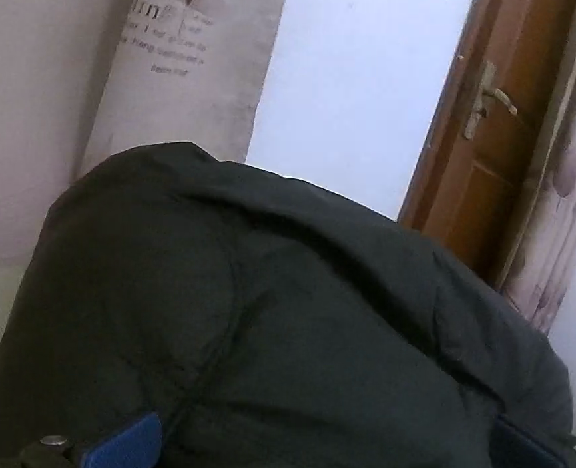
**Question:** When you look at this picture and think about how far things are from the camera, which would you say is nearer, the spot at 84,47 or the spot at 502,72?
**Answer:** spot at 84,47

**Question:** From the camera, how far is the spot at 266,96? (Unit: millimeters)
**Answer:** 658

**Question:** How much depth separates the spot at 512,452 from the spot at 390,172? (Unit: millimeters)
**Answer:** 813

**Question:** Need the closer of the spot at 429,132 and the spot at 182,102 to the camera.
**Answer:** spot at 182,102

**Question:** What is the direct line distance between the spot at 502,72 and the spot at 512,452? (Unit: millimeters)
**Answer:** 1129

